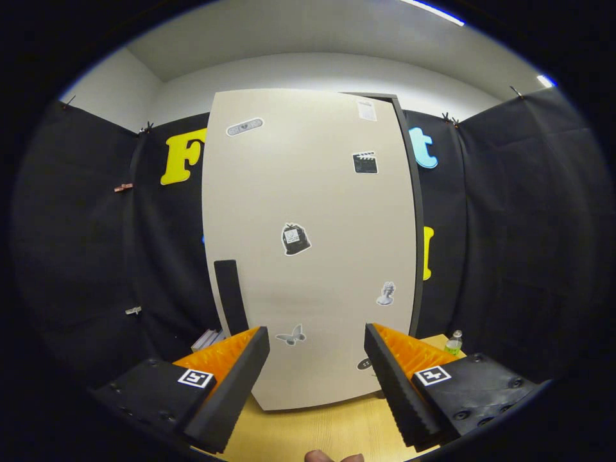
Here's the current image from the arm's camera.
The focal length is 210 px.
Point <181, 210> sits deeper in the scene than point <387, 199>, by 45 cm.
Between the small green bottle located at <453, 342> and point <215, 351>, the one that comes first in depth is point <215, 351>.
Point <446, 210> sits 94 cm from the camera.
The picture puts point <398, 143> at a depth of 35 cm.
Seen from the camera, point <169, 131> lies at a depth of 79 cm.
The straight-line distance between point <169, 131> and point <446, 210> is 153 cm.
